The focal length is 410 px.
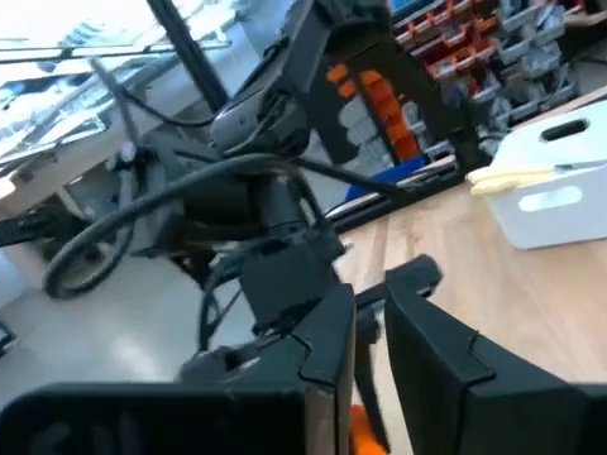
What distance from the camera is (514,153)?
51.8 cm

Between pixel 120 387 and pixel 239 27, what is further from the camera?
pixel 239 27

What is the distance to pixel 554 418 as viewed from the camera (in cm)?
3.7

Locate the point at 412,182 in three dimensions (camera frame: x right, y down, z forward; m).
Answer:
(0.206, -0.084, 0.762)

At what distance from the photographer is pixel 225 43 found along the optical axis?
485.4cm

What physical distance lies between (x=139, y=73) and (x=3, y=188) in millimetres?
2150

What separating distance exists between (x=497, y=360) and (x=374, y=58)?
0.509m

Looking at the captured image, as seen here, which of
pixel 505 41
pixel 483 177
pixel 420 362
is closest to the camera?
pixel 420 362

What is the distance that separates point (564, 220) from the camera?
397 mm

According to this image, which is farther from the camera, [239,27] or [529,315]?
[239,27]

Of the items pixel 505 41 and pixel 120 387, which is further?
pixel 505 41

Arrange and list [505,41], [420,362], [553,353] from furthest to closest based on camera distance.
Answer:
[505,41]
[553,353]
[420,362]

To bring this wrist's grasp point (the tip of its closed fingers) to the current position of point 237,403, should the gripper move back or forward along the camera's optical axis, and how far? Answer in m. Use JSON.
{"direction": "back", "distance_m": 0.073}

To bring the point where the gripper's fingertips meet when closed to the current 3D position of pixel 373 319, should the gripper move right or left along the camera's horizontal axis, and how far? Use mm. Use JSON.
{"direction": "right", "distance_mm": 31}

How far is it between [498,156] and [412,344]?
492 millimetres

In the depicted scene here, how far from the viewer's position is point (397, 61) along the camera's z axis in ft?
1.731

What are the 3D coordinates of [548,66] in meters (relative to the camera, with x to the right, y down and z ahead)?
(1.172, -0.772, 1.892)

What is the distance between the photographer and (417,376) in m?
0.077

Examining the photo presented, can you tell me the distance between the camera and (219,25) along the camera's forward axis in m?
4.712

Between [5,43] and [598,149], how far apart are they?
4.566m

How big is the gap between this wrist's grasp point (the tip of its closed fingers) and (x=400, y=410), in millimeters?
297

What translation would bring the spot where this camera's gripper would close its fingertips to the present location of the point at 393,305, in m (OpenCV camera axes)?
(0.004, -0.002, -0.016)

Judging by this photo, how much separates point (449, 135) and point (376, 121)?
197.5 cm

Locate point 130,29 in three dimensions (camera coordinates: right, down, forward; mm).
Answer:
(-1724, -1984, 4209)

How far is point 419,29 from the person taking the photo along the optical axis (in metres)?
1.985

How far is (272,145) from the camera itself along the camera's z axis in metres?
0.304

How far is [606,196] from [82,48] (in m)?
4.703
